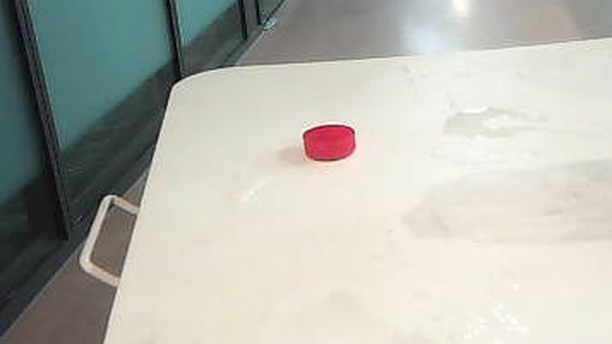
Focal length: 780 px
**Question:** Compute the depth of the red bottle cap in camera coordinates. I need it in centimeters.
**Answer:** 47.8

